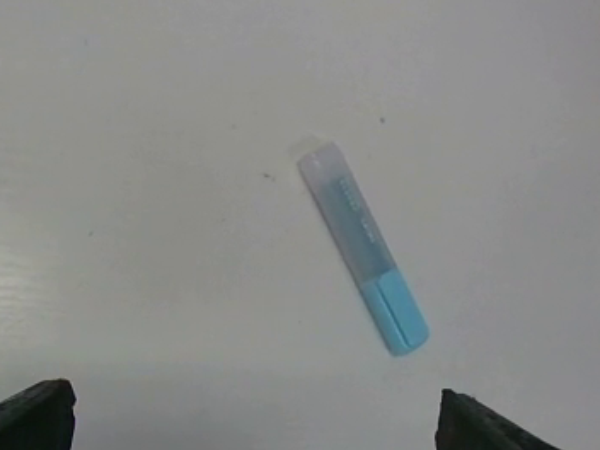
The longest measurement of the pale blue marker stick is around 11.5 centimetres.
Seen from the camera, the pale blue marker stick lies at a depth of 34.7 centimetres.
A grasp on the pale blue marker stick requires a jaw opening of about 2.3 centimetres.
